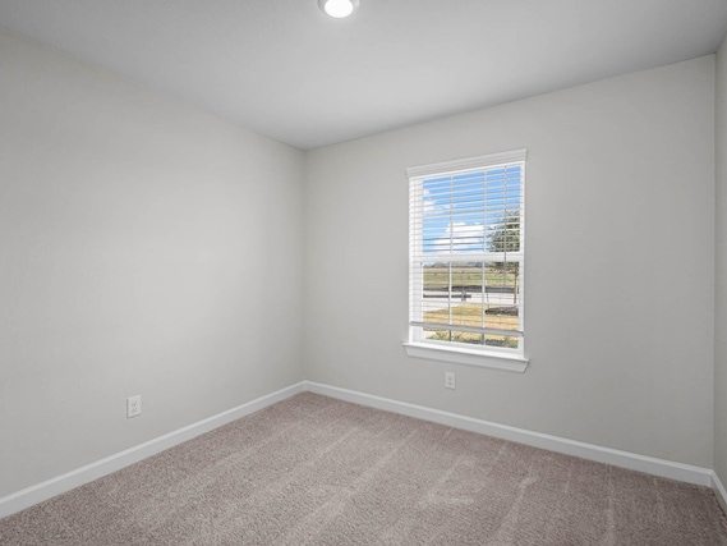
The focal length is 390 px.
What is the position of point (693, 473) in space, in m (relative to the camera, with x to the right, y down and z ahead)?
(1.89, 1.15, 2.30)

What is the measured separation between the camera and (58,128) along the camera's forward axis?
82.3 inches

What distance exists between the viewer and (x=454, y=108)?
9.61ft

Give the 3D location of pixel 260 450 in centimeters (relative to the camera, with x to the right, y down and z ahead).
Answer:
(-71, 122, 263)

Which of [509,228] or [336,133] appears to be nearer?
[509,228]

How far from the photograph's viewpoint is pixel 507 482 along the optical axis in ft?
7.50

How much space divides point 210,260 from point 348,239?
1260 mm

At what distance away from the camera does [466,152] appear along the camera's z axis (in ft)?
9.88

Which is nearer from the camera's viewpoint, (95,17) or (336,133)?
(95,17)

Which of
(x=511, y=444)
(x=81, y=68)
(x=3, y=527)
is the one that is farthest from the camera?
(x=511, y=444)

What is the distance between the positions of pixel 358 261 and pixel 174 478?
2166 mm

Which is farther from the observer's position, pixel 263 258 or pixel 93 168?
pixel 263 258

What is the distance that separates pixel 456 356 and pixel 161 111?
110 inches

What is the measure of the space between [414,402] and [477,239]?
1439 mm

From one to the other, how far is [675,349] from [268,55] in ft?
9.53

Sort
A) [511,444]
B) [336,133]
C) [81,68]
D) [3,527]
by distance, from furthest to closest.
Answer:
[336,133] > [511,444] > [81,68] > [3,527]

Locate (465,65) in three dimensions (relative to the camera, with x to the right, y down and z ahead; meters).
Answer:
(0.61, -1.23, 2.33)

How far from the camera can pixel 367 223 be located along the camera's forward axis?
139 inches

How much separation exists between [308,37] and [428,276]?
197cm

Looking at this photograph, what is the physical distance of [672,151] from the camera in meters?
2.34

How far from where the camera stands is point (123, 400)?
2406 mm

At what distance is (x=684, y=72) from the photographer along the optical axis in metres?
2.31

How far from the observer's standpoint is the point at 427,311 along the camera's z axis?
130 inches
